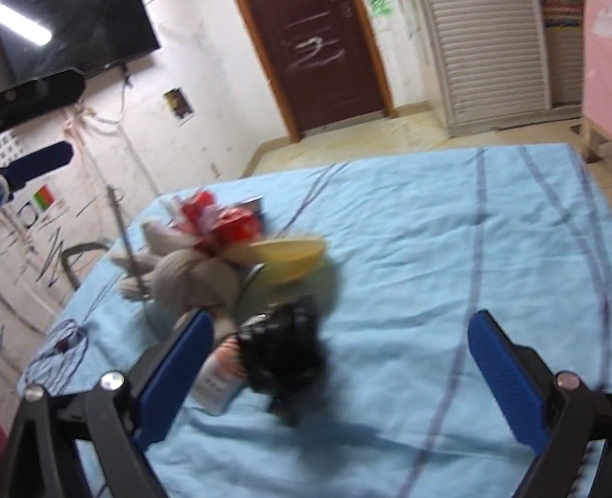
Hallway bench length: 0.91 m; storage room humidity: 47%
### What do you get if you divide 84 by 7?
12

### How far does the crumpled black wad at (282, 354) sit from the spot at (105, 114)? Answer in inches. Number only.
57.6

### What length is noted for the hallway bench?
0.91 m

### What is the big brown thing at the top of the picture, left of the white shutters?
It is a closed door in a wooden frame.

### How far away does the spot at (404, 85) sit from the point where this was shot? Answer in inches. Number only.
85.6

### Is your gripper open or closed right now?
My gripper is open, with its two blue-padded fingers spread apart.

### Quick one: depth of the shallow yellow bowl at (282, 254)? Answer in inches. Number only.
8.6

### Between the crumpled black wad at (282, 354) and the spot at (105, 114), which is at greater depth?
spot at (105, 114)

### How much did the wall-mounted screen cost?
Can't tell from the photo

